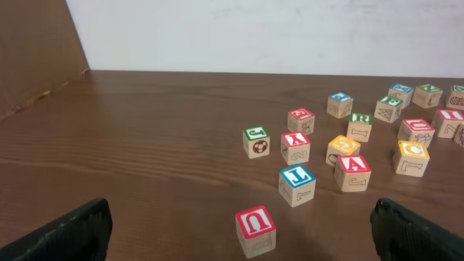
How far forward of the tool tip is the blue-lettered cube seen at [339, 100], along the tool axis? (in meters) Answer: It's 0.33 meters.
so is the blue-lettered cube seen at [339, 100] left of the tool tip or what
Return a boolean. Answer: false
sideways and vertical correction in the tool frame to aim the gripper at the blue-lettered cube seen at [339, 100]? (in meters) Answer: You'd move 0.16 meters to the right and 0.09 meters down.
